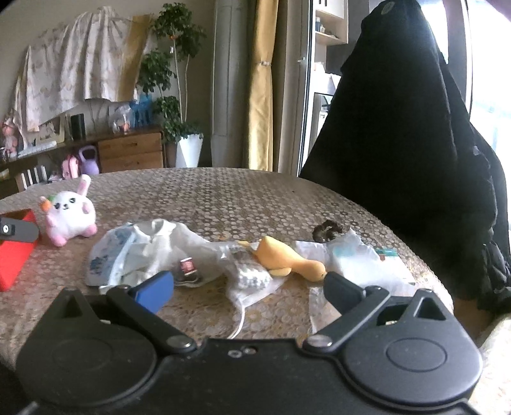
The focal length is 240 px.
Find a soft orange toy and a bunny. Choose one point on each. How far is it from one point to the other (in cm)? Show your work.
Soft orange toy: pixel (277, 257), depth ≈ 30.7 cm
Bunny: pixel (70, 212), depth ≈ 33.4 cm
Gap in the image plane ≈ 36.2 cm
Depth gap = 33.4 − 30.7 = 2.7 cm
Total distance = √(gap in the image plane² + depth gap²) = √(36.2² + 2.7²) = 36.3 cm
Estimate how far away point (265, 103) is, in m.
1.55
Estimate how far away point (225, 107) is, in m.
1.65
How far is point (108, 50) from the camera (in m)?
1.30
